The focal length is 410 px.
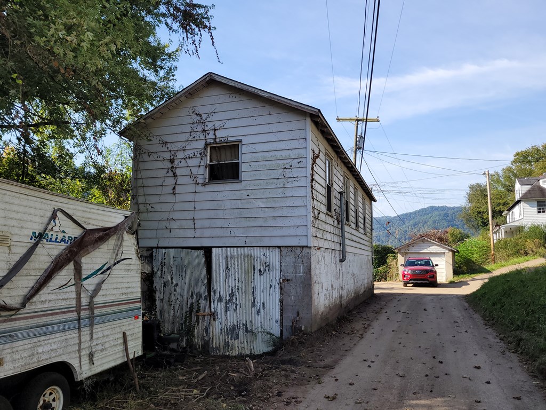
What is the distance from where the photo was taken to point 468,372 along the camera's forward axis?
23.5 feet

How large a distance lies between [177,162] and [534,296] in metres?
9.97

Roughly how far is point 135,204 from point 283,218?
163 inches

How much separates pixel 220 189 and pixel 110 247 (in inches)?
154

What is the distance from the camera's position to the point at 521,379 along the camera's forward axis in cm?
668

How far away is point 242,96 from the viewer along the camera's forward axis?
10055 millimetres

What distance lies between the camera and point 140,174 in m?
10.8

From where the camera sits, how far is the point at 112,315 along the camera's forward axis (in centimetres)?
623

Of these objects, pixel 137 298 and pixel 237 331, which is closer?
pixel 137 298

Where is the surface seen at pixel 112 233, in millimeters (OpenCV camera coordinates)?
(-2534, 441, 6418)

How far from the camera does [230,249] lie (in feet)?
31.5

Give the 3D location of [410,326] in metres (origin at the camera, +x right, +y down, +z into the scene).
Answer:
(3.93, 3.49, 11.66)

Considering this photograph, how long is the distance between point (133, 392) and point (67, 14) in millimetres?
5965

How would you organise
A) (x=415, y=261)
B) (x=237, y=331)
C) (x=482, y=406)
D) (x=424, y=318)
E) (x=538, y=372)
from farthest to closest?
(x=415, y=261), (x=424, y=318), (x=237, y=331), (x=538, y=372), (x=482, y=406)

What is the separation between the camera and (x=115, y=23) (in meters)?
8.95

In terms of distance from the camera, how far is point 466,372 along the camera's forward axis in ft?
23.4

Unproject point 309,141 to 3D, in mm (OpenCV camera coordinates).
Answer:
(844, -1460, 9406)

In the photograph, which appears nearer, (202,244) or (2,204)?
(2,204)

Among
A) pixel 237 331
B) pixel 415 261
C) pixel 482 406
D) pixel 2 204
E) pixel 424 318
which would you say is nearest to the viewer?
pixel 2 204

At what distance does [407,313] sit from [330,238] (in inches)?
194

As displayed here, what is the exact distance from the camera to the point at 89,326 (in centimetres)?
570

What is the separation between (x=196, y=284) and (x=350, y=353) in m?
3.83

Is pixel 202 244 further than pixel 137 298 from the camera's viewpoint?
Yes
